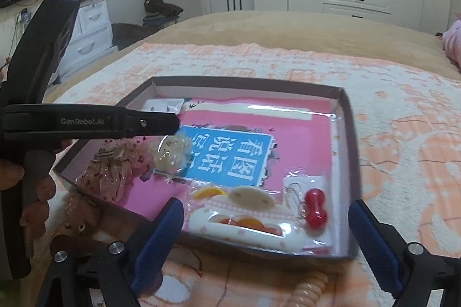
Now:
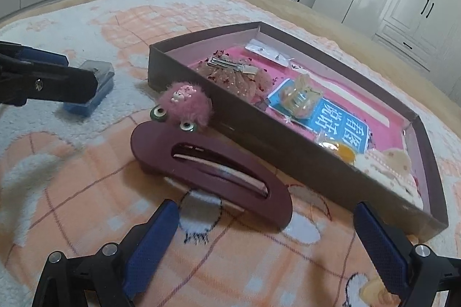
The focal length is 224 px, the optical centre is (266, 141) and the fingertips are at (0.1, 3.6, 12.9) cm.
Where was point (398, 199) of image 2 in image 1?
[253, 248]
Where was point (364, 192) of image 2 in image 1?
[217, 247]
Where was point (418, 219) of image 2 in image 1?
[298, 260]
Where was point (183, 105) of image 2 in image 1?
[73, 215]
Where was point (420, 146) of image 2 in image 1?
[346, 130]
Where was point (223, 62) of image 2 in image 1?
[103, 155]
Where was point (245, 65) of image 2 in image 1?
[118, 148]
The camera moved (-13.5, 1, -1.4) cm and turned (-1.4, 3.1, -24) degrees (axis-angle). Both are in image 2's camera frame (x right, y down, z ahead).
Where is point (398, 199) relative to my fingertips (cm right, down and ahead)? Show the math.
In image 1: (253, 248)
Lens distortion: too large to triangulate
Estimated depth ≈ 13.6 cm
Right of the camera ≈ 9.5 cm
Down from the camera ≈ 4.1 cm
Offset = (right, down, depth) − fingertips = (9.5, 4.1, 13.6) − (0.1, 3.6, 12.9) = (9.4, 0.5, 0.7) cm
If I closed now, would that point be between the fingertips? no
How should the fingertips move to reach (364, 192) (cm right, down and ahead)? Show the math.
In image 1: (217, 247)
Lens distortion: too large to triangulate
Estimated depth ≈ 14.6 cm
Right of the camera ≈ 7.0 cm
Down from the camera ≈ 3.6 cm
Offset = (right, down, depth) − fingertips = (7.0, 3.6, 14.6) − (0.1, 3.6, 12.9) = (6.9, 0.0, 1.7) cm
If I closed now, would that point be between the fingertips? no
